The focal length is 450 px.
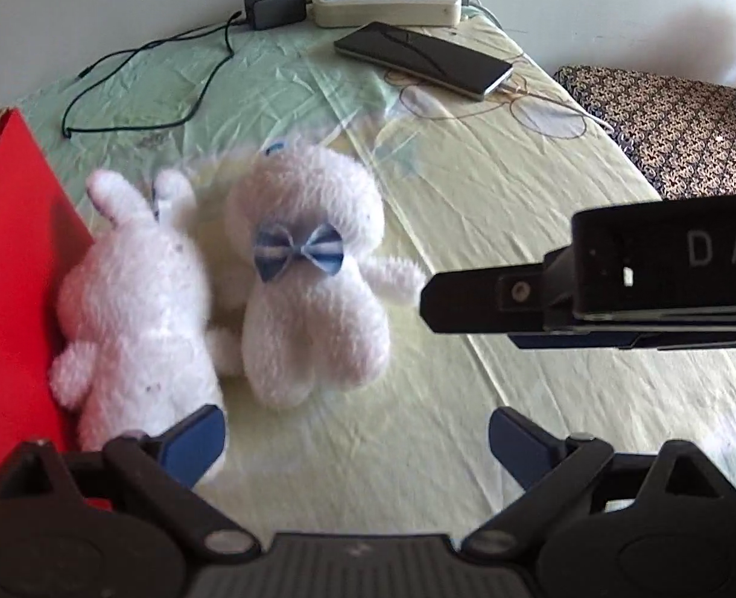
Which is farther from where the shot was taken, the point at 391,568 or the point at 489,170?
the point at 489,170

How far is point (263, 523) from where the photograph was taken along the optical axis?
0.17 metres

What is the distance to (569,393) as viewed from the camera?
20.2cm

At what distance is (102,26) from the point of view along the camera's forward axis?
1.315 feet

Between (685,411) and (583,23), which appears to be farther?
(583,23)

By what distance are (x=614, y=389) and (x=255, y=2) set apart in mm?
487

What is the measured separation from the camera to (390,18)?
40.9 cm

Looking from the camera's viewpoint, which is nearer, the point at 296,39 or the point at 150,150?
the point at 150,150

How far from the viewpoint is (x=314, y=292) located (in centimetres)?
18.8

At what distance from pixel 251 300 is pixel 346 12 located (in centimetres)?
36.9

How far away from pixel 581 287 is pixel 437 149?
0.25 meters

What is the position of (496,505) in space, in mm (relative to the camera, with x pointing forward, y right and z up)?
(175, 56, -89)

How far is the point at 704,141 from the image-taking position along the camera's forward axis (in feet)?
1.70

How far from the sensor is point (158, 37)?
444 mm

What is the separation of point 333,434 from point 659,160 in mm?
551

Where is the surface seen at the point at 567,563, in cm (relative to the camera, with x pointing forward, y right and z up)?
(5.1, 2.8, -3.7)

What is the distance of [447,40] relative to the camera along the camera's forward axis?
398mm

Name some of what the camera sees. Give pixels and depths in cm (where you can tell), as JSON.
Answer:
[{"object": "blue bow tie", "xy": [324, 249]}, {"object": "red box", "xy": [5, 287], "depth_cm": 13.2}, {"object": "bed", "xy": [500, 395], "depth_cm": 20.3}, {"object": "plain white rabbit", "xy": [137, 323], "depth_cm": 16.0}]
